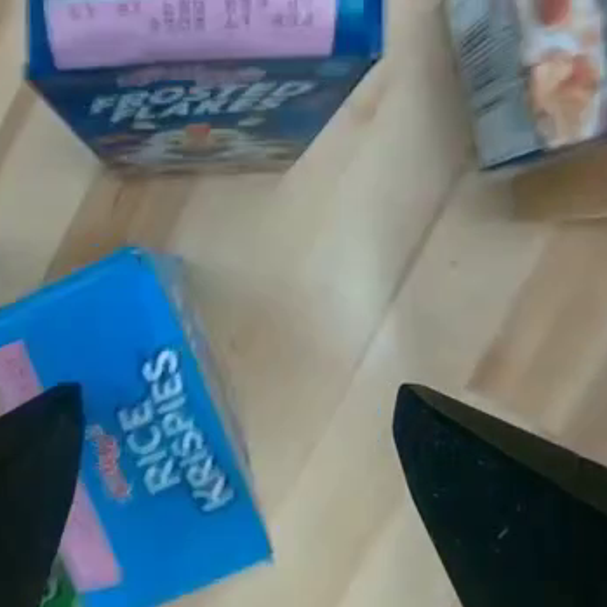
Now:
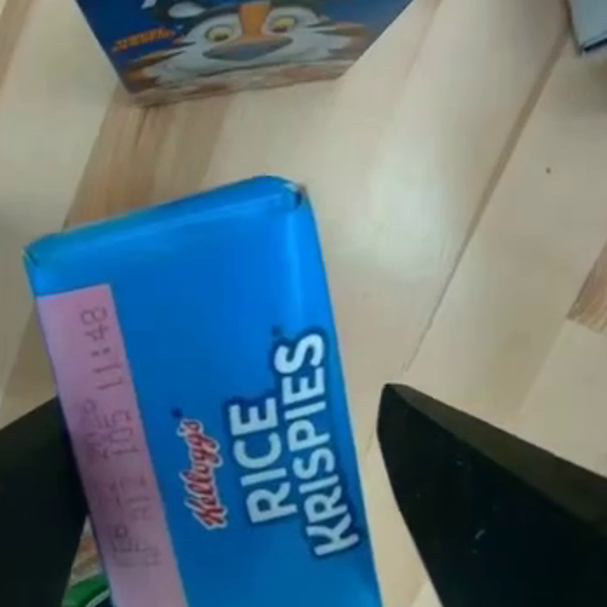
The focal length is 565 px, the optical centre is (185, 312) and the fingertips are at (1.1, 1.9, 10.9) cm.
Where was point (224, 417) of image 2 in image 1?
[116, 419]
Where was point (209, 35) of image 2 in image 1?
[166, 141]
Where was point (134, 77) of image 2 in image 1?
[112, 161]
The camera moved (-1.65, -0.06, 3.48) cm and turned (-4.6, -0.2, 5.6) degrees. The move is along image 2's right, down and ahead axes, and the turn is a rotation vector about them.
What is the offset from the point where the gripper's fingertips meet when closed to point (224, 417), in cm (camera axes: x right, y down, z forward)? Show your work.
In image 1: (116, 419)
Lens distortion: small
Without the rotation = (116, 419) rotated by (4.6, 0.2, -5.6) degrees = (127, 379)
Disparity in x = 127 − 224 = -97 px
Pixels from centre = 127 − 185 = -58 px
Depth = (focal length × move right − pixels from centre × move ahead) ÷ disparity = (565 × (-1.65) − (-58) × 3.48) ÷ (-97) = (-932.25 − (-201.84)) ÷ (-97) = -730.41 ÷ (-97) = 7.5 cm
Right of the camera = (x − centre x) × depth ÷ focal length = (224 − 185) × 7.5 ÷ 565 = 0.5 cm
Down from the camera = (y − centre y) × depth ÷ focal length = (417 − 312) × 7.5 ÷ 565 = 1.4 cm
Offset = (right, down, depth) − fingertips = (0.5, 1.4, 7.5) − (1.1, 1.9, 10.9) = (-0.6, -0.5, -3.4) cm
Is that point where the fingertips would close? maybe
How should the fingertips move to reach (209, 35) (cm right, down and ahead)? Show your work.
In image 1: (166, 141)
Lens distortion: small
Without the rotation = (166, 141) rotated by (4.6, 0.2, -5.6) degrees = (148, 93)
Disparity in x = 148 − 209 = -61 px
Pixels from centre = 148 − 185 = -37 px
Depth = (focal length × move right − pixels from centre × move ahead) ÷ disparity = (565 × (-1.65) − (-37) × 3.48) ÷ (-61) = (-932.25 − (-128.76)) ÷ (-61) = -803.49 ÷ (-61) = 13.2 cm
Right of the camera = (x − centre x) × depth ÷ focal length = (209 − 185) × 13.2 ÷ 565 = 0.6 cm
Down from the camera = (y − centre y) × depth ÷ focal length = (35 − 312) × 13.2 ÷ 565 = -6.5 cm
Offset = (right, down, depth) − fingertips = (0.6, -6.5, 13.2) − (1.1, 1.9, 10.9) = (-0.5, -8.4, 2.3) cm
Is that point where the fingertips would close? no
